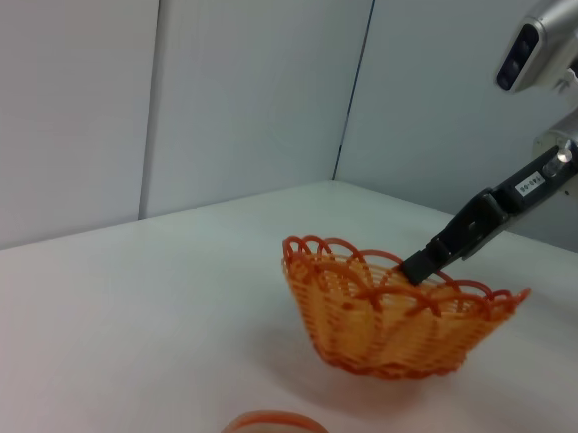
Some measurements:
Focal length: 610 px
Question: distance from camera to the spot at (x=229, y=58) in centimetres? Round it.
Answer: 63 centimetres

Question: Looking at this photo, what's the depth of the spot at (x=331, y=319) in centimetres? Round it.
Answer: 34 centimetres

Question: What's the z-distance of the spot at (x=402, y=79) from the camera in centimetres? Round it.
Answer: 86 centimetres

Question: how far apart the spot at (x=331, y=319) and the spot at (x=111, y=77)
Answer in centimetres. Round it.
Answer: 29 centimetres

